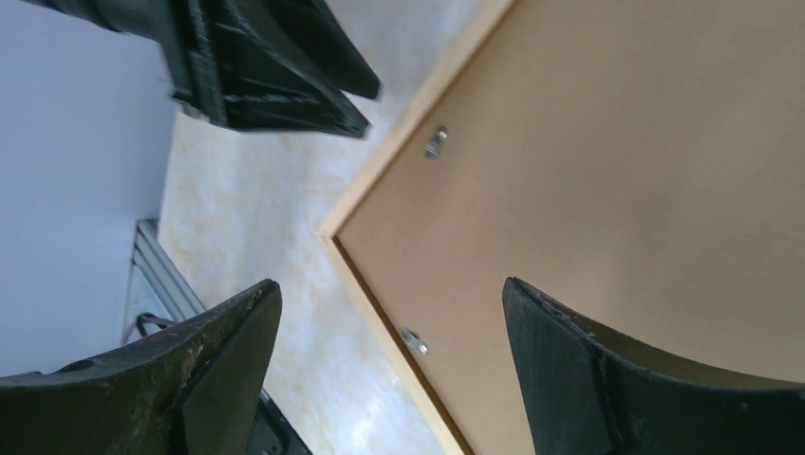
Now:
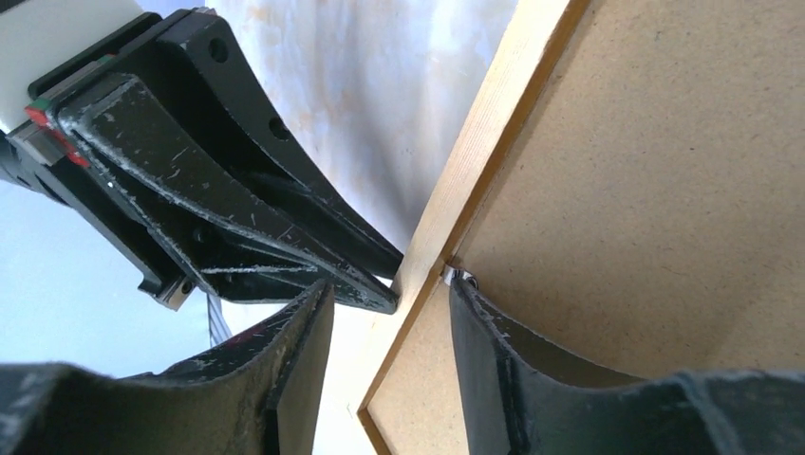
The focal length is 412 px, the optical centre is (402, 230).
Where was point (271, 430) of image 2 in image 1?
on the gripper
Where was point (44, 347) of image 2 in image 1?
out of view
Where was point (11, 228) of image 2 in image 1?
out of view
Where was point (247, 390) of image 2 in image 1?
on the gripper
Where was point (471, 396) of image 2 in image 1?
on the gripper
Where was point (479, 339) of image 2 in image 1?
on the gripper
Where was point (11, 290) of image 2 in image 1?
out of view
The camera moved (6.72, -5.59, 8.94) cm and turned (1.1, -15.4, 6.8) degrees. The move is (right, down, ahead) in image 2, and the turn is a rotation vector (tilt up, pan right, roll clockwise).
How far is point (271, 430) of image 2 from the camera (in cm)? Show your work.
Match in image 1: it moves with the camera, so can't triangulate
Depth by eye ≈ 7.7 cm
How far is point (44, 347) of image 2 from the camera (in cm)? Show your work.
Match in image 1: out of view, so can't triangulate
Depth by eye ≈ 49.0 cm
